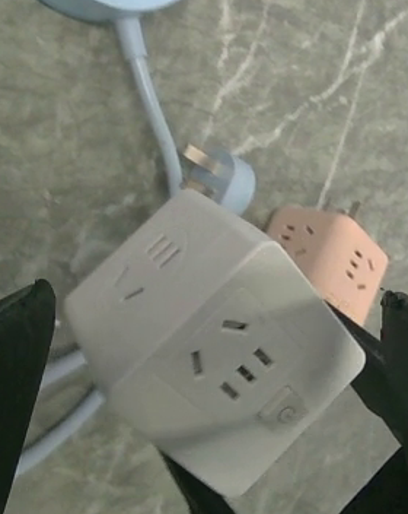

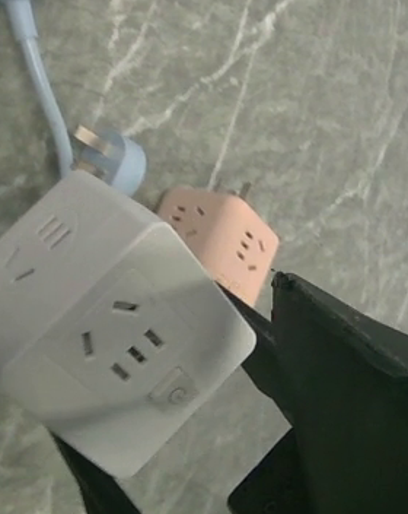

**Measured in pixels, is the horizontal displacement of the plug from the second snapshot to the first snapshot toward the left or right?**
right

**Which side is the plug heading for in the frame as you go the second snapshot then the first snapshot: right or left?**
right

